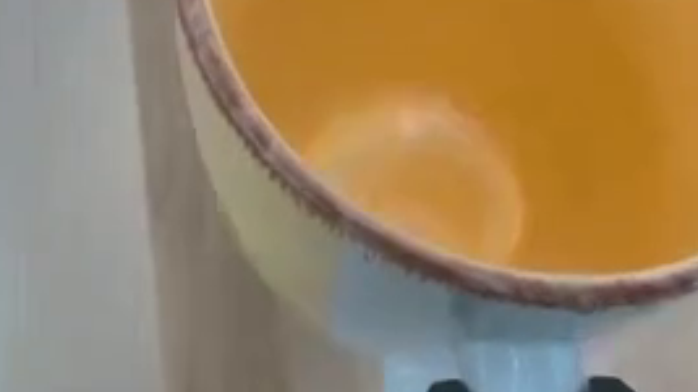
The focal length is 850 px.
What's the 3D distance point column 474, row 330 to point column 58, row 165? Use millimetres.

134

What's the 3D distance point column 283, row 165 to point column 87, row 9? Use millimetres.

135

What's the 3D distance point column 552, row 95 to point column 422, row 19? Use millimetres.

29

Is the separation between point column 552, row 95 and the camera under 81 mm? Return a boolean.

False

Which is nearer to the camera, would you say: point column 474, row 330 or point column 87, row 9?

point column 474, row 330

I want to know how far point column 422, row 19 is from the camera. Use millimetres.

163

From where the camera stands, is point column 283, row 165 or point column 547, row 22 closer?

point column 283, row 165

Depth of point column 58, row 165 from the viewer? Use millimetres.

207

